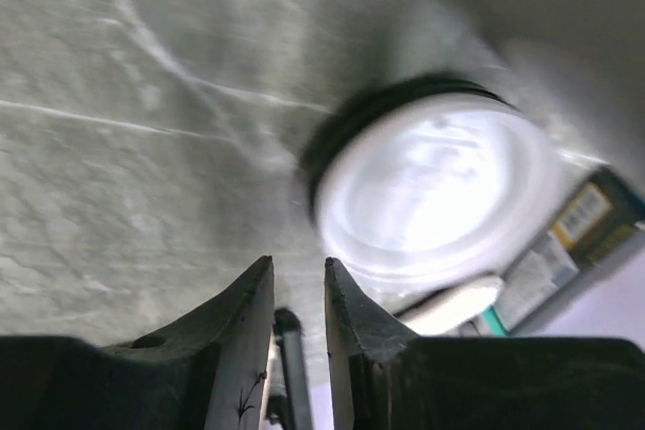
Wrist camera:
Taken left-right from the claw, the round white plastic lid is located 0.063 m to the right.
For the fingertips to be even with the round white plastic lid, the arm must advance 0.047 m.
